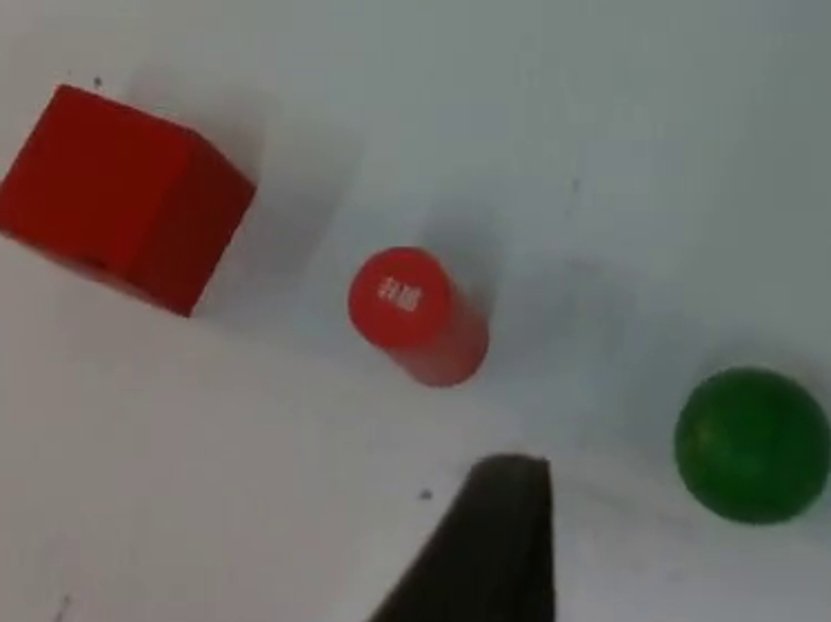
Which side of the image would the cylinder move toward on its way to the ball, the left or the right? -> Right
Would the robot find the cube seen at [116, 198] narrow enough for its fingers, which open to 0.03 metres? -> No
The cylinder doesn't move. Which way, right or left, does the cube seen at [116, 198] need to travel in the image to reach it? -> Right
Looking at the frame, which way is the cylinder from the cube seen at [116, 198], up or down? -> Down
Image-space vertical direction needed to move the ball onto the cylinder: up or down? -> Up
